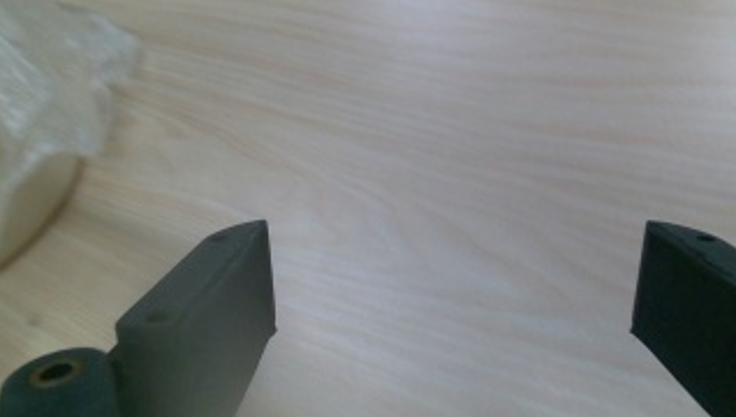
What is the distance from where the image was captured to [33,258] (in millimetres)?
252

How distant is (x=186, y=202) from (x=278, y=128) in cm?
5.8

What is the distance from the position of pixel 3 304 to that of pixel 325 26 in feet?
0.712

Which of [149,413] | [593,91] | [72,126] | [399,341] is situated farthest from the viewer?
[72,126]

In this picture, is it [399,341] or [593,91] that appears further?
[593,91]

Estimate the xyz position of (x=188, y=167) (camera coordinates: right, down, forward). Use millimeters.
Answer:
(-90, -20, 263)

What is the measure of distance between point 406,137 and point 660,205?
11.4 centimetres

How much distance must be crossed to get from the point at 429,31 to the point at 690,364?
9.39 inches

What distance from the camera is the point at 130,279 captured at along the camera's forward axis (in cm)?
23.1

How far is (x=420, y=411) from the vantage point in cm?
16.9

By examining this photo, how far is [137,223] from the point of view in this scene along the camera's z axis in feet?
0.817

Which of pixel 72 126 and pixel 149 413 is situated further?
pixel 72 126

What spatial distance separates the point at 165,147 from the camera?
27.5 cm

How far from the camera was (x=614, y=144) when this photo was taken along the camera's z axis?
0.211 m

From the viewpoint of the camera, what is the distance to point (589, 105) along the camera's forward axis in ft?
0.743

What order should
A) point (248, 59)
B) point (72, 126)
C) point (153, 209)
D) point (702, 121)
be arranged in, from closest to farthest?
point (702, 121), point (153, 209), point (72, 126), point (248, 59)

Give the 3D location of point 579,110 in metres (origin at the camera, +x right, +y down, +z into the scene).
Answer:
(0.098, -0.046, 0.226)

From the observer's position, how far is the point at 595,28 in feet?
0.834

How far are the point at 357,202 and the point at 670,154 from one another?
135 mm

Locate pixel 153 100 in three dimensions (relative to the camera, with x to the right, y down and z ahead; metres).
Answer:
(-0.123, -0.062, 0.301)

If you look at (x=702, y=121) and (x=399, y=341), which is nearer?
(x=399, y=341)

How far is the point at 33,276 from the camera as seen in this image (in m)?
0.245

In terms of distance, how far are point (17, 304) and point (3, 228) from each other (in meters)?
0.038
